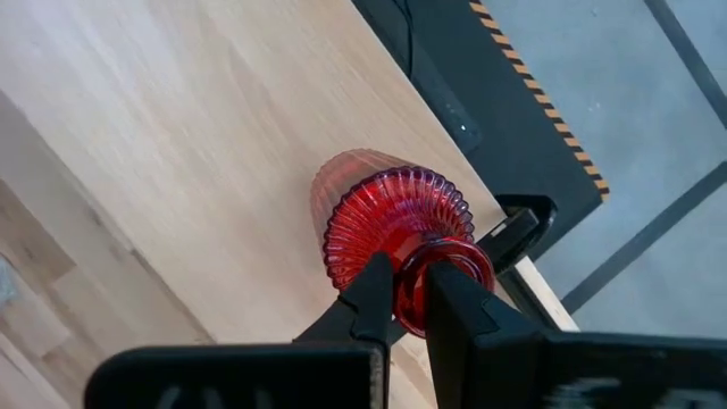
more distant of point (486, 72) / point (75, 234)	point (486, 72)
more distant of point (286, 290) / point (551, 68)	point (551, 68)
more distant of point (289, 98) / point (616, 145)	point (616, 145)
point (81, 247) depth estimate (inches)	13.7
